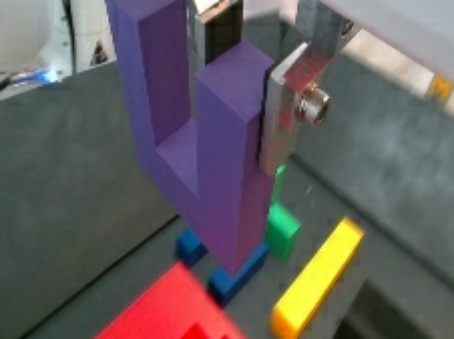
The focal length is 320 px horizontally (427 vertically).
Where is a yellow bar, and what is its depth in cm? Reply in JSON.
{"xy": [304, 297], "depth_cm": 43.0}
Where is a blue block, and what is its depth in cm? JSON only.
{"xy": [223, 287], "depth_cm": 42.9}
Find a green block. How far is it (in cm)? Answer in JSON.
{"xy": [284, 227], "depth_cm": 49.1}
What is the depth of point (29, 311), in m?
0.380
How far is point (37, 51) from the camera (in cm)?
84.0
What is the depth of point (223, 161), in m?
0.141
